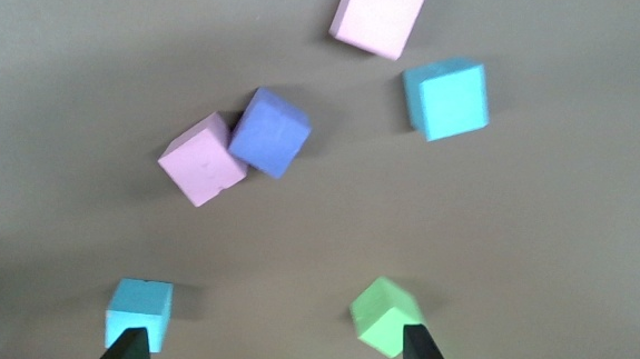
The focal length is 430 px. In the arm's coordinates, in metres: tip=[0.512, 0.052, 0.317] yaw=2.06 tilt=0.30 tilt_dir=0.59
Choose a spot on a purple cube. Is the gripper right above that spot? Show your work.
Purple cube: pixel (269, 131)
Spot straight below the gripper: (282, 122)
Offset right in the picture ≈ -0.012 m
Offset up in the picture ≈ -0.008 m
Picture right, in the arm's axes = (cos(yaw), sin(yaw)) = (cos(2.06), sin(2.06)) = (-0.470, 0.883)
Picture up, in the arm's axes = (-sin(yaw), cos(yaw)) = (-0.883, -0.470)
Move = offset right × picture right + offset up × picture up = -0.012 × (-0.470, 0.883) + (-0.008) × (-0.883, -0.470) = (0.013, -0.007) m
New position = tip + move = (0.512, 0.052) + (0.013, -0.007) = (0.525, 0.045) m
Length of the move = √(0.013² + (-0.007)²) = 0.015 m
Lined up (within 0.02 m)? 0.015 < 0.02, so yes
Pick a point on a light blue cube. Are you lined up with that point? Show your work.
Light blue cube: pixel (444, 98)
Spot straight below the gripper: (282, 122)
Offset right in the picture ≈ 0.153 m
Offset up in the picture ≈ 0.021 m
Picture right, in the arm's axes = (cos(yaw), sin(yaw)) = (cos(2.06), sin(2.06)) = (-0.470, 0.883)
Picture up, in the arm's axes = (-sin(yaw), cos(yaw)) = (-0.883, -0.470)
Move = offset right × picture right + offset up × picture up = 0.153 × (-0.470, 0.883) + 0.021 × (-0.883, -0.470) = (-0.090, 0.125) m
New position = tip + move = (0.512, 0.052) + (-0.090, 0.125) = (0.422, 0.177) m
Length of the move = √((-0.090)² + 0.125²) = 0.154 m
Lined up (within 0.02 m)? 0.154 ≥ 0.02, so no
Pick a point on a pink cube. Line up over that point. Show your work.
Pink cube: pixel (200, 159)
Spot straight below the gripper: (282, 122)
Offset right in the picture ≈ -0.079 m
Offset up in the picture ≈ -0.034 m
Picture right, in the arm's axes = (cos(yaw), sin(yaw)) = (cos(2.06), sin(2.06)) = (-0.470, 0.883)
Picture up, in the arm's axes = (-sin(yaw), cos(yaw)) = (-0.883, -0.470)
Move = offset right × picture right + offset up × picture up = -0.079 × (-0.470, 0.883) + (-0.034) × (-0.883, -0.470) = (0.067, -0.054) m
New position = tip + move = (0.512, 0.052) + (0.067, -0.054) = (0.579, -0.002) m
Length of the move = √(0.067² + (-0.054)²) = 0.086 m
Lined up before moving (within 0.02 m)? 0.086 ≥ 0.02, so no
